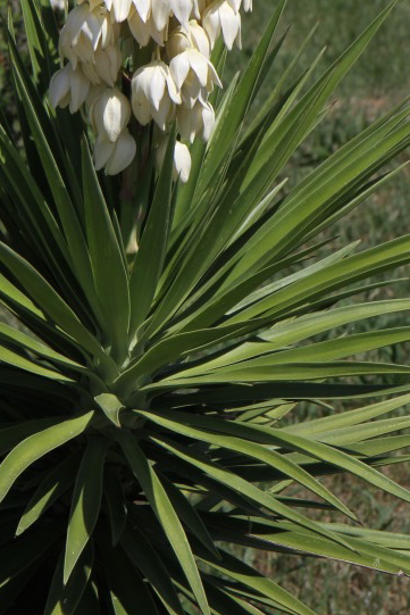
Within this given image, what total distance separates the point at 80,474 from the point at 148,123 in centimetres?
44

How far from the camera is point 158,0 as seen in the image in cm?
180

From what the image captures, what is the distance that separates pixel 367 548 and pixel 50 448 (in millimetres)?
405

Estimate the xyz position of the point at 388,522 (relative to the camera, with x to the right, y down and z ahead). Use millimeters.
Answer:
(456, 531, 3955)

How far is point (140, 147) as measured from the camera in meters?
2.03

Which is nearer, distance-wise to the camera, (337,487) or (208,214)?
(208,214)

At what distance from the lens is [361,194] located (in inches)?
81.5

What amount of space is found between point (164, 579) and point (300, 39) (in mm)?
5819

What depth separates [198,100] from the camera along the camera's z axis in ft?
6.23

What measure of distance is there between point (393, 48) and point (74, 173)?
5.68 m

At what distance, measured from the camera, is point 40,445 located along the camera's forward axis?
182 centimetres

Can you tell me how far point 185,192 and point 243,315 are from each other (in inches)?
8.5

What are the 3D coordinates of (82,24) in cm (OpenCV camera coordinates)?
(-15, -34, 183)

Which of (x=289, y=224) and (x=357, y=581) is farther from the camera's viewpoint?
(x=357, y=581)

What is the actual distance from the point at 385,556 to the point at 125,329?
42cm

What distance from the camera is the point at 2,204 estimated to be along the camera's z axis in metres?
2.15

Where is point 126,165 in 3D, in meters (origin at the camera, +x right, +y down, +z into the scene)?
(-0.10, -0.18, 1.93)

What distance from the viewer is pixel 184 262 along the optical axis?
2029 mm

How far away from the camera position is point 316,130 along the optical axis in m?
6.49

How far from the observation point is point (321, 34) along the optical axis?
758 cm

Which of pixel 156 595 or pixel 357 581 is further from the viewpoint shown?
pixel 357 581
